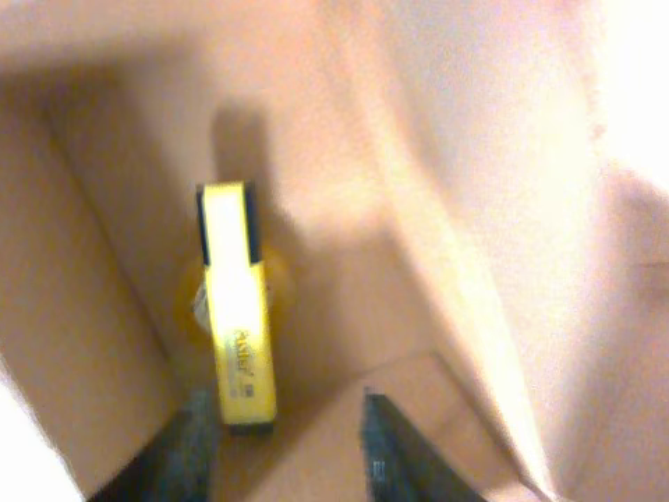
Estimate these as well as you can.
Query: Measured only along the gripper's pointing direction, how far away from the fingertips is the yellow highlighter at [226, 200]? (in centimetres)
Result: 10.2 centimetres
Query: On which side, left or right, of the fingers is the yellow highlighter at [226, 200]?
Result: left
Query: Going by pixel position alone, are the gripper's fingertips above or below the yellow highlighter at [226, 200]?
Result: below
